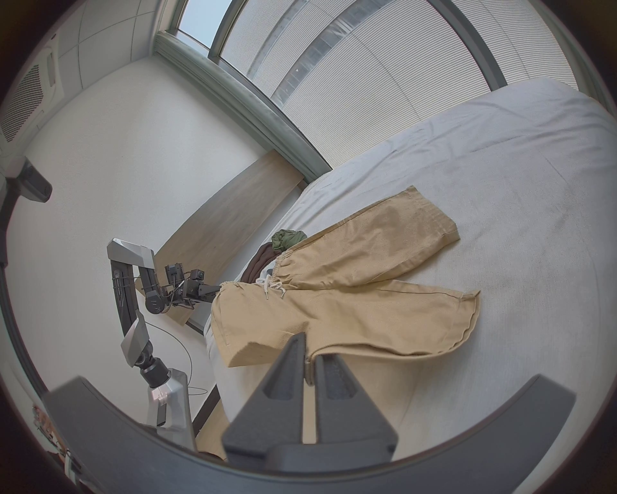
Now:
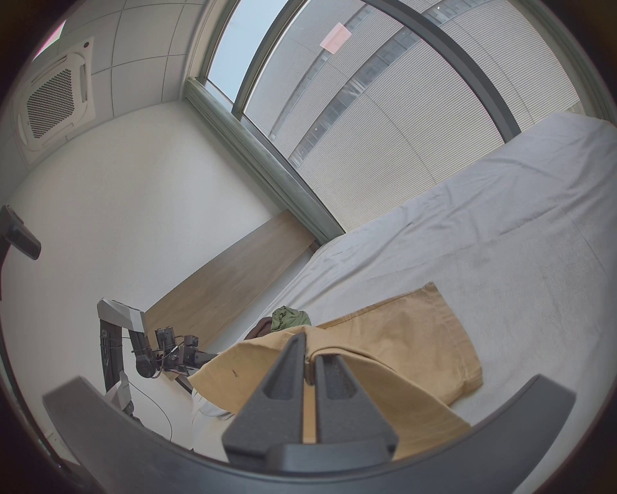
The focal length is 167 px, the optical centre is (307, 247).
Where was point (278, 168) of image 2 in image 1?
[263, 108]
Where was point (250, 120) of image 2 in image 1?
[229, 63]
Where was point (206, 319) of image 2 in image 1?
[207, 260]
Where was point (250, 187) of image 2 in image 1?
[234, 131]
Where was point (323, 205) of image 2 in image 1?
[310, 143]
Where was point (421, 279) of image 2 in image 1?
[403, 185]
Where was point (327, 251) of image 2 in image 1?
[316, 186]
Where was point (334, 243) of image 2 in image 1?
[322, 179]
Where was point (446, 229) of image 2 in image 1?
[426, 151]
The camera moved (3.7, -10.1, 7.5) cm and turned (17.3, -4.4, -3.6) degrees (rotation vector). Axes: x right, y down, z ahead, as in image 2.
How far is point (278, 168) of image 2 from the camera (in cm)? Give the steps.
In image 1: (263, 108)
Lens distortion: too large to triangulate
Estimated depth ≈ 129.2 cm
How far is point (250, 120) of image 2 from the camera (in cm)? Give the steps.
In image 1: (229, 63)
Lens distortion: too large to triangulate
Estimated depth ≈ 136.7 cm
